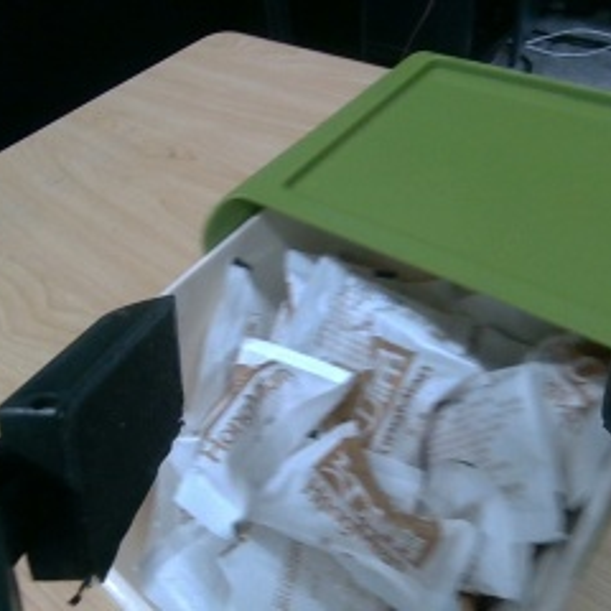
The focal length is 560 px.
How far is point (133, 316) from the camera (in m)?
0.085
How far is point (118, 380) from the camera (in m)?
0.073
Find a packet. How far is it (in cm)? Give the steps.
Pixel: (288, 388)
Edge pixels: (214, 530), (302, 354)
Size in pixels = √((302 - 214)² + (530 - 354)²) = 197 px
Real size ≈ 6.1 cm
Depth = focal length × real size / size in pixels = 560 × 6.1 / 197 = 17.3 cm
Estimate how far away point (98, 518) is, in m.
0.068
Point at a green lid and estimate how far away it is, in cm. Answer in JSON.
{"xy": [551, 189], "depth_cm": 18.1}
